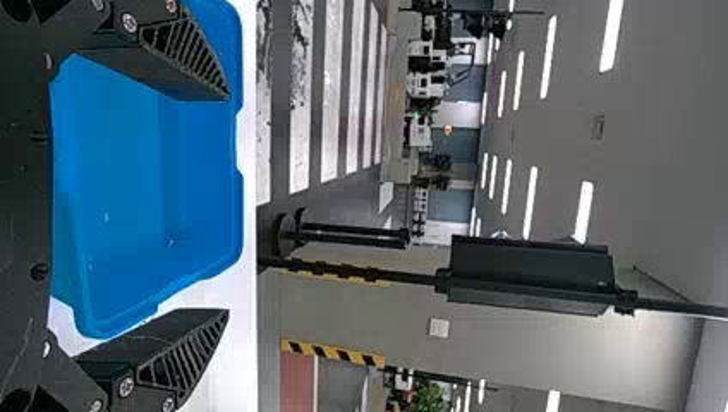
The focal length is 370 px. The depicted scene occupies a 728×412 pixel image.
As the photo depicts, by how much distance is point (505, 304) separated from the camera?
1.81 m

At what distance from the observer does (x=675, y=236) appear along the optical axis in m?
2.54

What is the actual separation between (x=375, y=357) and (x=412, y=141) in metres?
7.38

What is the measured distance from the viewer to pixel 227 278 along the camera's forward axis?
0.62m

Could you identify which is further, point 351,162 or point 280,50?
point 351,162

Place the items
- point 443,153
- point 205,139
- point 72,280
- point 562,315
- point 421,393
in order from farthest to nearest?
point 443,153
point 421,393
point 562,315
point 205,139
point 72,280

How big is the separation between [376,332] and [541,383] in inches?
45.19

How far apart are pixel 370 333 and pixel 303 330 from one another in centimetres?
50.7

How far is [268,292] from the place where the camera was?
2547 millimetres

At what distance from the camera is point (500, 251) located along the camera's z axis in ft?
5.75

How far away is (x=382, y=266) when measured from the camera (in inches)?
106.06

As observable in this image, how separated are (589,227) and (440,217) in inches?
351.78

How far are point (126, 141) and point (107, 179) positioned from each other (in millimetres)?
46

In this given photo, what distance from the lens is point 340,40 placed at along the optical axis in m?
3.65

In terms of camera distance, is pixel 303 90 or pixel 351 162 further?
pixel 351 162

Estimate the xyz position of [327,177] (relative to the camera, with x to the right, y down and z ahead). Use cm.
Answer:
(-36.7, -26.6, 367.3)

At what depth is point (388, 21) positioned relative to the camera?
20.069 ft

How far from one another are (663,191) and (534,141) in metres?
3.98

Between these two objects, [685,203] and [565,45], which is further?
[565,45]

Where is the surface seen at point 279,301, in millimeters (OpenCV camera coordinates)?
(-626, 711, 2725)

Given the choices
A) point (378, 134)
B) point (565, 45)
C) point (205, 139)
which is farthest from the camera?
point (378, 134)

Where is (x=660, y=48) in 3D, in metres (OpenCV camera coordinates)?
(2.346, -1.238, 2.919)

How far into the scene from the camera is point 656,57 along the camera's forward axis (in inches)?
116.65
